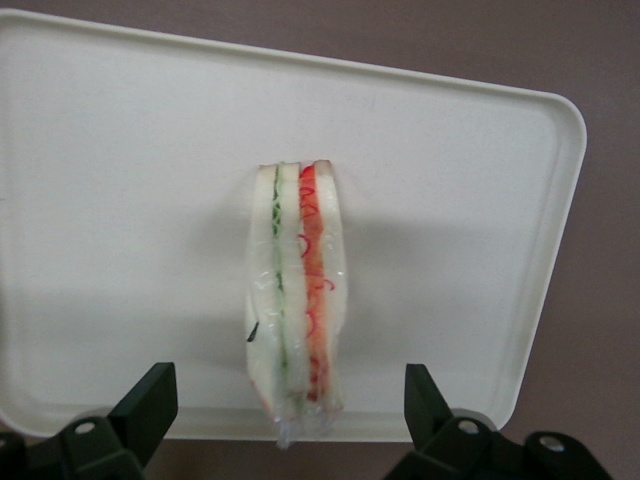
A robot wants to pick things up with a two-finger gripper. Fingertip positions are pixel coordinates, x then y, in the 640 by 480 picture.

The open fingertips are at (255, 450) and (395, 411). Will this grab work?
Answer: No

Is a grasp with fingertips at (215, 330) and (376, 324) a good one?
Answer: Yes

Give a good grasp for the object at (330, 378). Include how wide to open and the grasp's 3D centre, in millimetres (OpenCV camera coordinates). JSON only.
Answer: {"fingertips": [[226, 314], [364, 319]], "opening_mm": 75, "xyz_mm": [-14, 39, 211]}

